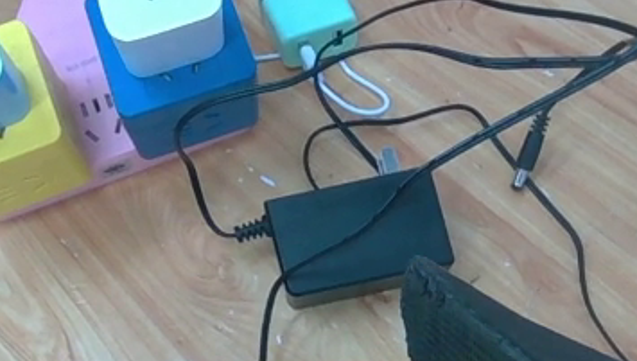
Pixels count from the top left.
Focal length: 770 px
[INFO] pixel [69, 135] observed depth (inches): 12.4
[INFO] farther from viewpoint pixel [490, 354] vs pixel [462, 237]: pixel [462, 237]
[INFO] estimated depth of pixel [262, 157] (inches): 15.2
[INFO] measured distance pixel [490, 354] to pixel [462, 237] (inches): 10.3
